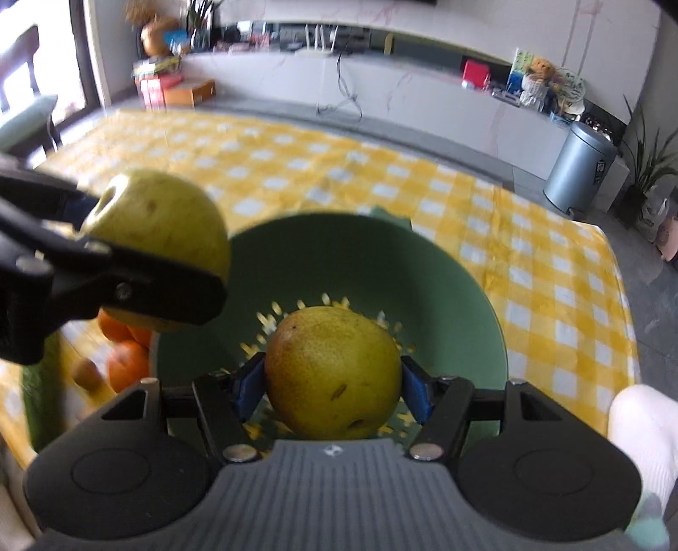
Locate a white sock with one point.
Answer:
(648, 437)

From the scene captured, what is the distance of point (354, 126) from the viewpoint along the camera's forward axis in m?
1.429

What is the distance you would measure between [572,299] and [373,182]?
291mm

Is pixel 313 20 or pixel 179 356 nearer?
pixel 179 356

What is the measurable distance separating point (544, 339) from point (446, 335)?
13.7cm

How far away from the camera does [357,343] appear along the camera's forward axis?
0.115 metres

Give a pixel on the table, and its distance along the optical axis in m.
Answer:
[530,254], 0.332 m

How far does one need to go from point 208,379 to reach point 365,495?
63 mm

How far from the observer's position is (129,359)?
0.191 m

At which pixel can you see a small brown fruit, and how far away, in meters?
(87, 373), 0.195 meters

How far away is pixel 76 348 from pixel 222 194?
249mm

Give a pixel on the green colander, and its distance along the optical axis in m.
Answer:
[466,297], 0.193 m

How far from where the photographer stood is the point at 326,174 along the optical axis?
0.400 meters

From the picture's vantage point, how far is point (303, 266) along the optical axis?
0.768ft

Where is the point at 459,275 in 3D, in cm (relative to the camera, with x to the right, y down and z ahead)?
(8.1, -0.7, 19.6)

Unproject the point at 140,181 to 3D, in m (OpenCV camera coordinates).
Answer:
(-0.070, -0.038, 0.094)

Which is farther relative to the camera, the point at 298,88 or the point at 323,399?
the point at 298,88

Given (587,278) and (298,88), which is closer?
(587,278)

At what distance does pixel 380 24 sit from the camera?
50.97 inches

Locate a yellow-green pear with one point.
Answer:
[161,221]

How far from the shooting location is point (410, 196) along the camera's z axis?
1.254 ft

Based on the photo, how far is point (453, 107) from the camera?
4.238 ft
